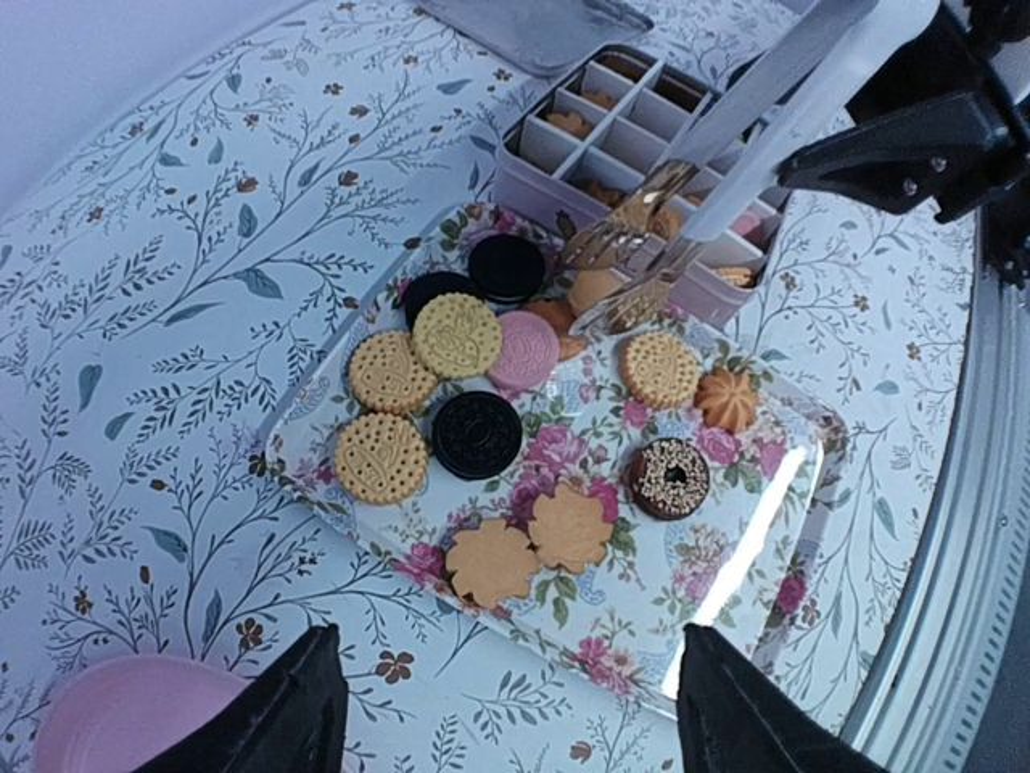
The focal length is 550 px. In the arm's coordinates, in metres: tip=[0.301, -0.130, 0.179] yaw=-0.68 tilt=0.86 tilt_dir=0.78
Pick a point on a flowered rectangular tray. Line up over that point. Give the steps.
Flowered rectangular tray: at (757, 516)
Where the gripper would land: (465, 622)
Error right in the image: about 0.168 m
Error up in the image: about 0.053 m
Image right, in the arm's axes = (cos(yaw), sin(yaw)) = (cos(-0.68), sin(-0.68)) = (0.778, -0.629)
Image up, in the arm's axes = (-sin(yaw), cos(yaw)) = (0.629, 0.778)
Move = error right * image right + error up * image up = 0.168 * (0.778, -0.629) + 0.053 * (0.629, 0.778) = (0.164, -0.064) m
Target = tip + move = (0.301, -0.130) + (0.164, -0.064) = (0.465, -0.194) m
Distance to move = sqrt(0.164^2 + (-0.064)^2) = 0.176 m
Lined up already (within 0.02 m)? 0.176 >= 0.02, so no
